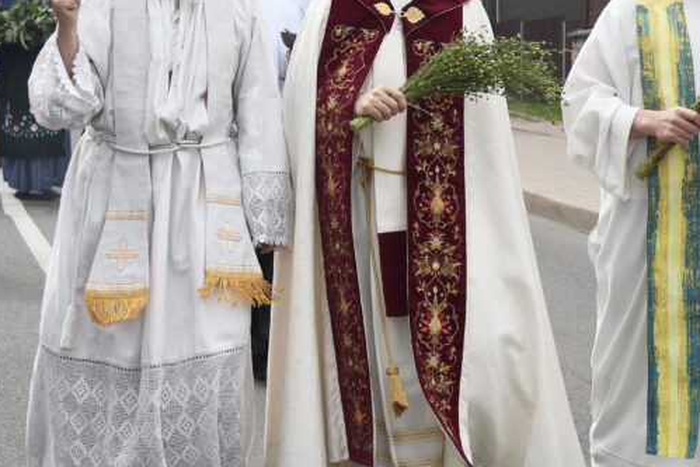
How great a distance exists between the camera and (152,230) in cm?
541

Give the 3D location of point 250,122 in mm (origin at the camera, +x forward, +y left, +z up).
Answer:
(5510, 301, 335)

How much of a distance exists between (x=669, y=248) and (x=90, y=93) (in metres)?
1.81

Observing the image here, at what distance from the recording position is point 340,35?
564 cm

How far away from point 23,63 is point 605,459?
10762mm

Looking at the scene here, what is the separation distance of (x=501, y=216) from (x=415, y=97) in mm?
516

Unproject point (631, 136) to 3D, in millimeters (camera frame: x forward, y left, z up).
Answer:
(5586, -865, 297)

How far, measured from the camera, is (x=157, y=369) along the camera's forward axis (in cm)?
531

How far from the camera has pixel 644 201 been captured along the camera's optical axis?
5659 millimetres

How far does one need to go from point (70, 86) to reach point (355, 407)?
1.28 meters

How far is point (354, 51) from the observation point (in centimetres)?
562

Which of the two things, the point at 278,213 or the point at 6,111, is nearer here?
the point at 278,213

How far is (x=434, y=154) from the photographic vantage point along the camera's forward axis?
5660mm

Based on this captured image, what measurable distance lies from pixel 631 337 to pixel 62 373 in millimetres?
1740

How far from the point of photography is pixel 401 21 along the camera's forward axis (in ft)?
18.6

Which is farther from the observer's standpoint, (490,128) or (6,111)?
(6,111)

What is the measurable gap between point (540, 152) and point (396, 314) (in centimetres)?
1509

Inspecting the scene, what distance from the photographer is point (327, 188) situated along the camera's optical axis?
18.3 ft

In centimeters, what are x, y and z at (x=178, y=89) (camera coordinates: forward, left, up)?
(540, 51, 43)

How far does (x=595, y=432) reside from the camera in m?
5.81
